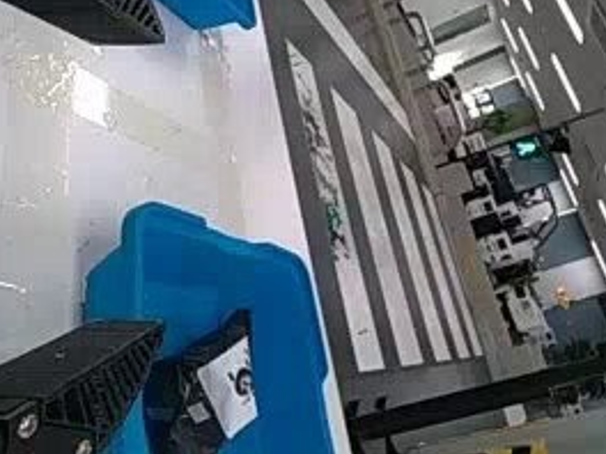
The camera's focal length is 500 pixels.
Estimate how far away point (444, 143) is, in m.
8.001
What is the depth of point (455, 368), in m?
4.573
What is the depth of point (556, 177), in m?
9.247
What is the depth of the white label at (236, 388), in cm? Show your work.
True span ≈ 5.4 cm
Edges: (222, 357), (250, 419)
Span in the image = sqrt((250 - 222)^2 + (419 - 357)^2) = 68 px
Distance = focal length * true span / span in the image = 500 * 5.4 / 68 = 39.7 cm
